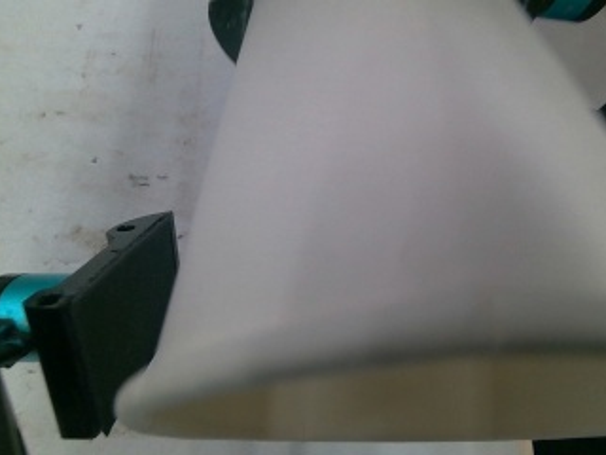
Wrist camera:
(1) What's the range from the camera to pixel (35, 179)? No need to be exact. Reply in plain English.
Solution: I'd say 0.17 m.
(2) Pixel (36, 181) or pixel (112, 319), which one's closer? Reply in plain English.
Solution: The closer one is pixel (112, 319).
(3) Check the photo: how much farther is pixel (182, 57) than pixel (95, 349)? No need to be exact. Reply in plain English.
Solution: The gap is 0.13 m.
